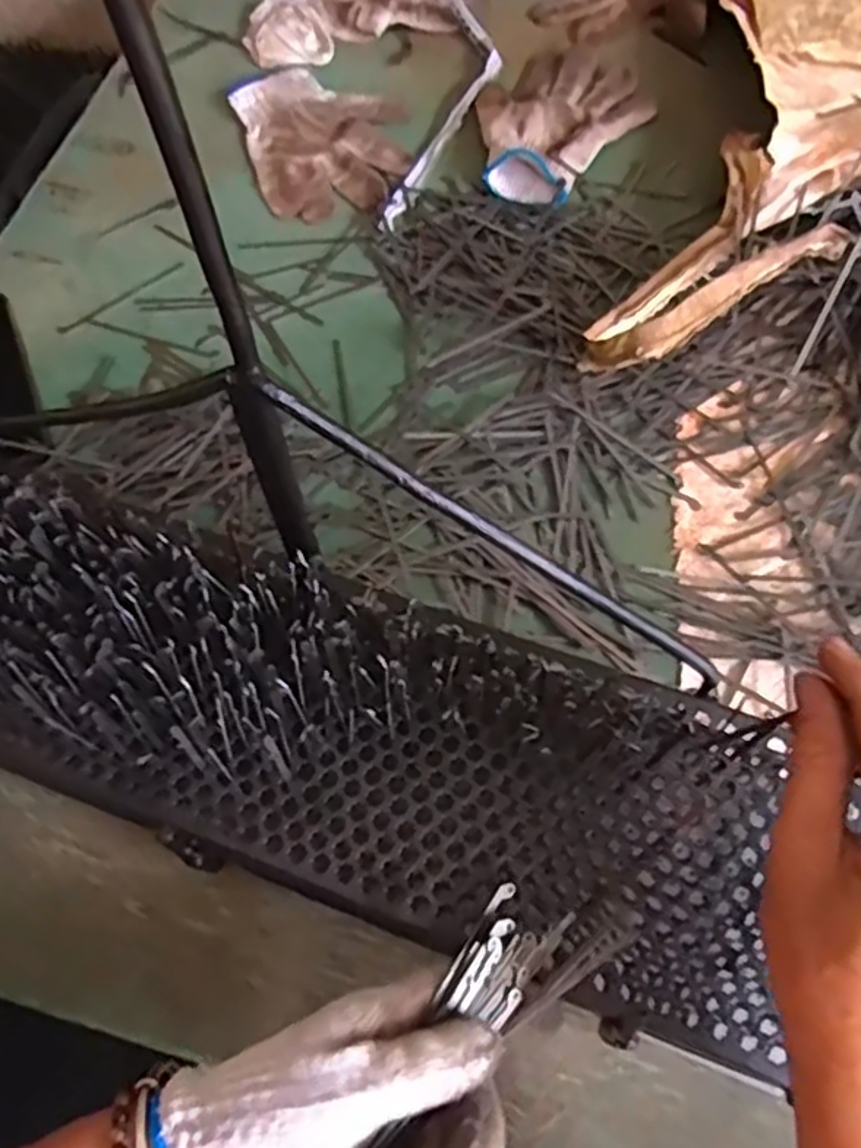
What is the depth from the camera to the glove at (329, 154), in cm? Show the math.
Edges: (231, 109), (405, 110)
True size across the line of sight ≈ 14.8 cm
Apparent size = sqrt((405 - 231)^2 + (110 - 109)^2) = 174 px
Focal length ≈ 840 px
Distance = focal length * true size / apparent size = 840 * 14.8 / 174 = 71.4 cm
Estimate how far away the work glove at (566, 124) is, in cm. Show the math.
Edges: (485, 184), (620, 60)
True size across the line of sight ≈ 15.3 cm
Apparent size = sqrt((620 - 485)^2 + (184 - 60)^2) = 183 px
Distance = focal length * true size / apparent size = 840 * 15.3 / 183 = 70.2 cm
